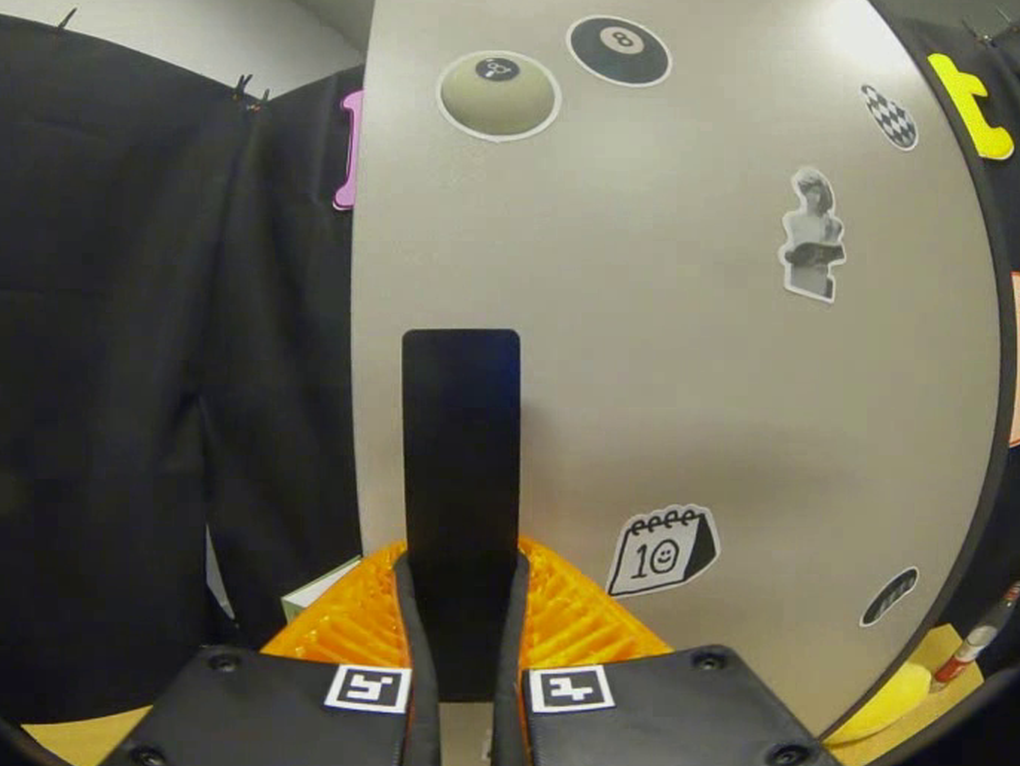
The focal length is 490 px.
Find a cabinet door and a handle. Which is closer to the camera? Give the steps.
Cabinet door: at (686, 356), depth ≈ 17.7 cm
Handle: at (463, 458), depth ≈ 13.6 cm
Comparison: 13.6 < 17.7
Answer: handle
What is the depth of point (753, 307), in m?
0.178
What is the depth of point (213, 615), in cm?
76.8
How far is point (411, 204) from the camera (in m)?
0.173
